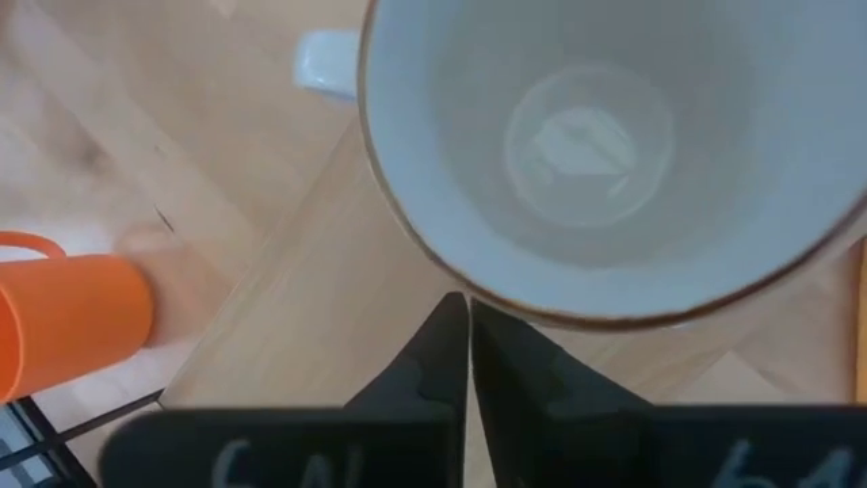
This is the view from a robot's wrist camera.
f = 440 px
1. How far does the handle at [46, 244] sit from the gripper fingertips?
14.7 in.
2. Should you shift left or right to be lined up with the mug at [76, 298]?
Left.
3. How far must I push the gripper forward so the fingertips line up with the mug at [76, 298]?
5.9 in.
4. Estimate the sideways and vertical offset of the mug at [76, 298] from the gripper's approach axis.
Left: 9.3 in / down: 2.9 in.
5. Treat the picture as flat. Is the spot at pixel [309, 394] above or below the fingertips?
Below.
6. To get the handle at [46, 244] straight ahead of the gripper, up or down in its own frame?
Down.
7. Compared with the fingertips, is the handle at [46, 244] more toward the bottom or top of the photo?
Top.
